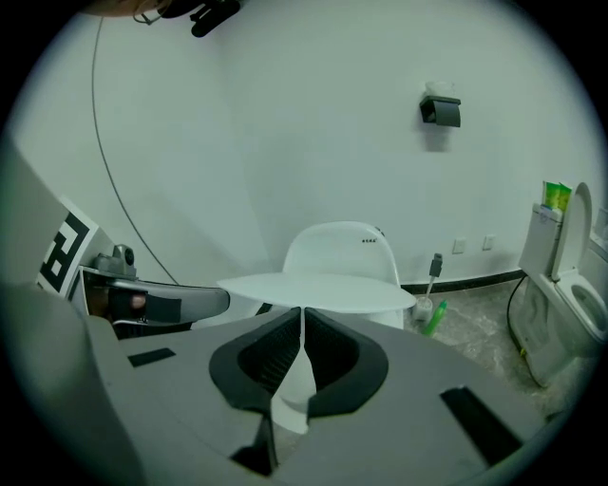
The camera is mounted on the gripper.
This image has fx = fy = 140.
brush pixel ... column 434, row 267
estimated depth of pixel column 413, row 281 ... 760 millimetres
